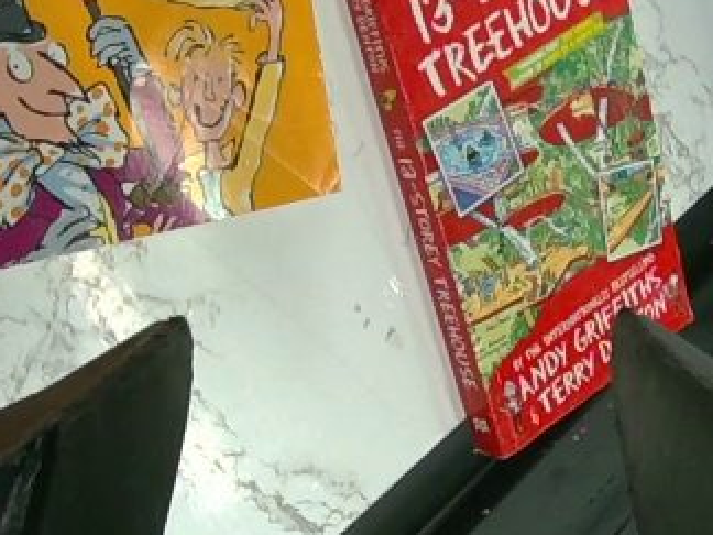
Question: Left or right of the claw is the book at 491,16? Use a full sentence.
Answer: In the photo, the book at 491,16 is found to the right of the gripper.

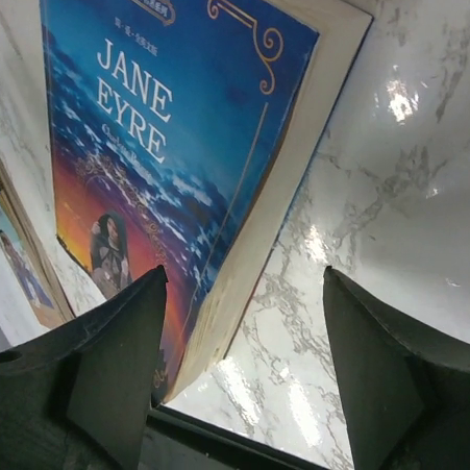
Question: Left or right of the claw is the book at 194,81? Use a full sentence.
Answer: In the photo, the book at 194,81 is found to the left of the gripper.

